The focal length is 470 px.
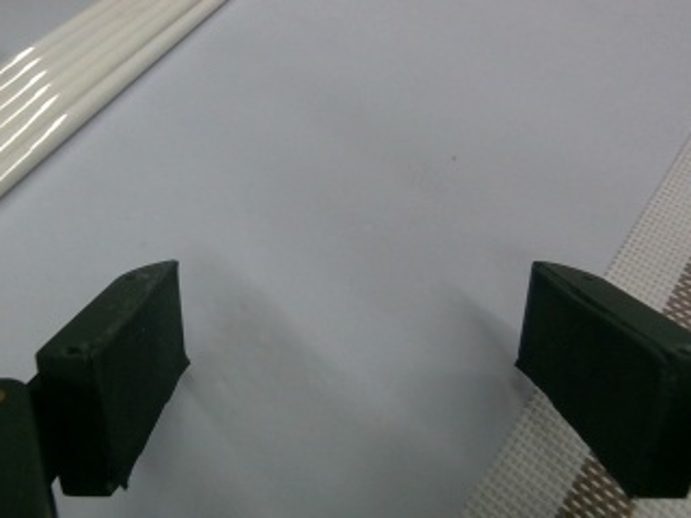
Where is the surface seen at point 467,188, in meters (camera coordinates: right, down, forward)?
(0.033, -0.019, 0.132)

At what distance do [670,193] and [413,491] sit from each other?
10.7cm

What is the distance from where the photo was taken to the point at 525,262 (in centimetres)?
12.3

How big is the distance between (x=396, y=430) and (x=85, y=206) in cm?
9.8

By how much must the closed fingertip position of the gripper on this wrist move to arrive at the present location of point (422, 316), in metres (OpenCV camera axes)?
(0.017, 0.005, 0.001)

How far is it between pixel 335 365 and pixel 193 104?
0.091 m

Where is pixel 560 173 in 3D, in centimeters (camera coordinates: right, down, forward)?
(6.0, -2.4, 13.6)

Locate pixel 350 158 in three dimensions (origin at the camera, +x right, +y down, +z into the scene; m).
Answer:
(0.001, -0.029, 0.134)

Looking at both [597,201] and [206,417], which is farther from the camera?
[597,201]

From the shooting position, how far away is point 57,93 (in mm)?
136

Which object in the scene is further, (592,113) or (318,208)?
(592,113)

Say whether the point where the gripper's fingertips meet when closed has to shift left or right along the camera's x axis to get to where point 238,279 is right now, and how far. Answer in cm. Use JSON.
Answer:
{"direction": "left", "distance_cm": 2.8}

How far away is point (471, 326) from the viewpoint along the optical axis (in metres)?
0.114

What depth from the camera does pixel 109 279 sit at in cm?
11.3

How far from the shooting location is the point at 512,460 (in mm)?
100

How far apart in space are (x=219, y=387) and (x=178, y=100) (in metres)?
0.090

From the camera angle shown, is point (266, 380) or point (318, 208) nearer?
point (266, 380)

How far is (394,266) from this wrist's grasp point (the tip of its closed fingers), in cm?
1.5

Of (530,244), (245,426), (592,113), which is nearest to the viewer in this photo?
(245,426)

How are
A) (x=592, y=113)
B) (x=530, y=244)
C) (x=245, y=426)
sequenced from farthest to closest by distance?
(x=592, y=113), (x=530, y=244), (x=245, y=426)

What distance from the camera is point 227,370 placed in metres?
0.105

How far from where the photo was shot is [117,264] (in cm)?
11.5

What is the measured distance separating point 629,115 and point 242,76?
0.392 feet

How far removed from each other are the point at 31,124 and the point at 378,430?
129mm

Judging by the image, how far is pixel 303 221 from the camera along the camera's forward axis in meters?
0.124

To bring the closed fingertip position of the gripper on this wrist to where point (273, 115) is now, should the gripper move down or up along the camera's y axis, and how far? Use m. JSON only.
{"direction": "up", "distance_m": 0.052}

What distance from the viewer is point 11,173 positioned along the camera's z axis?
12.3 centimetres
